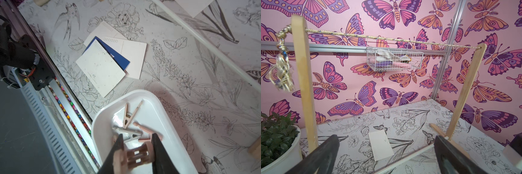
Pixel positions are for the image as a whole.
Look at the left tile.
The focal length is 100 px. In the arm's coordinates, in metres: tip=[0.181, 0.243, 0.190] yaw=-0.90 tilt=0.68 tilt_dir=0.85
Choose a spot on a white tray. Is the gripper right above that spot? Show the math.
White tray: pixel (98, 126)
Going straight down, the gripper lands at: (138, 139)
Gap right in the picture ~ -0.109 m
Gap up in the picture ~ -0.015 m (measured in the arm's xy plane; from this camera angle, the point appears above the landing spot)
Picture right, in the arm's axes = (cos(yaw), sin(yaw)) = (cos(-0.90), sin(-0.90)) = (0.622, -0.783)
Picture up, in the arm's axes = (-sin(yaw), cos(yaw)) = (0.783, 0.622)
Move = gap right * picture right + gap up * picture up = -0.109 * (0.622, -0.783) + (-0.015) * (0.783, 0.622) = (-0.080, 0.076) m
Goal = tip + move = (0.181, 0.243) + (-0.080, 0.076) = (0.101, 0.319) m
Distance to move = sqrt((-0.080)**2 + 0.076**2) = 0.110 m
Lined up (within 0.02 m)? 0.110 >= 0.02, so no
